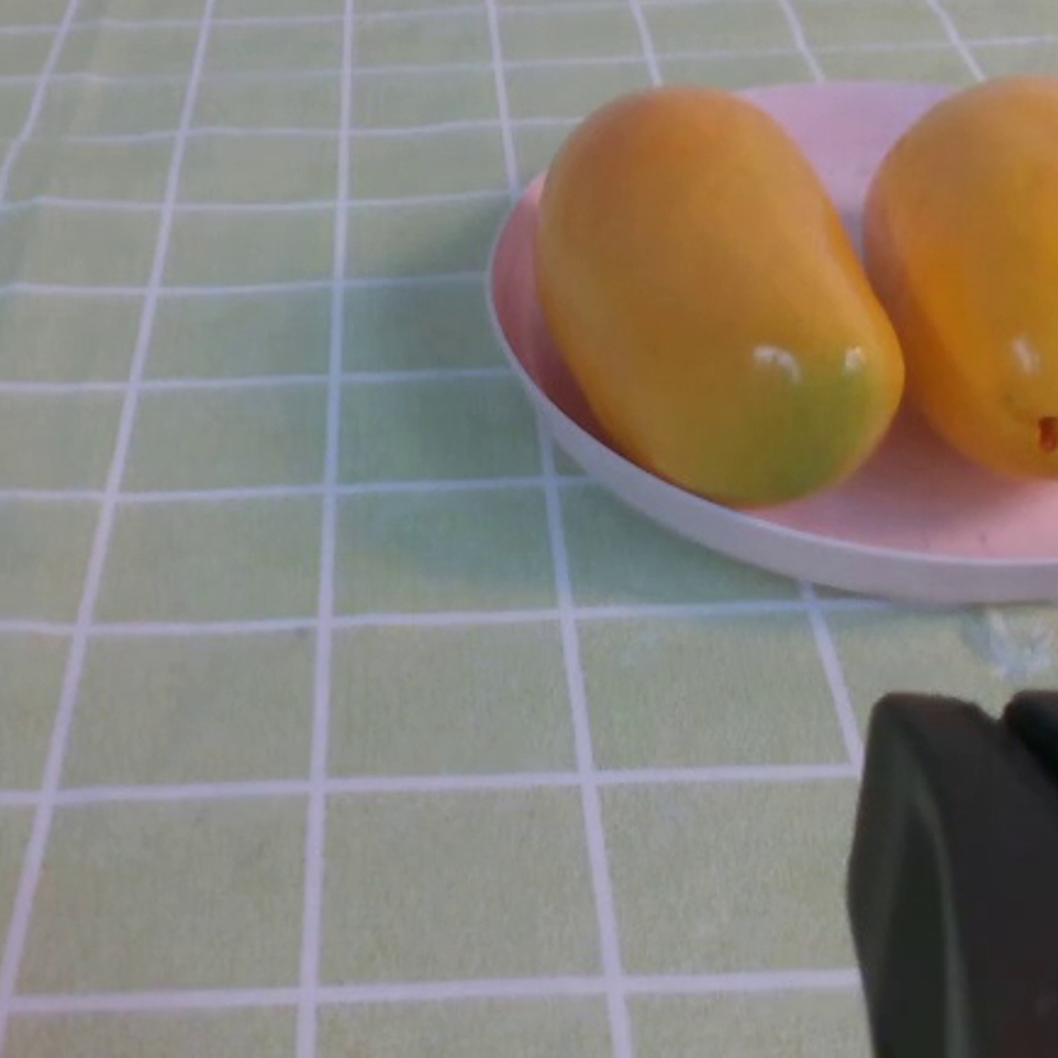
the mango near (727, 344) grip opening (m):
0.060
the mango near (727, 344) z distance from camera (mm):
270
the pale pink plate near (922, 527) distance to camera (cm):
30.0
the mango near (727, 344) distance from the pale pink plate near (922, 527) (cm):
6.5
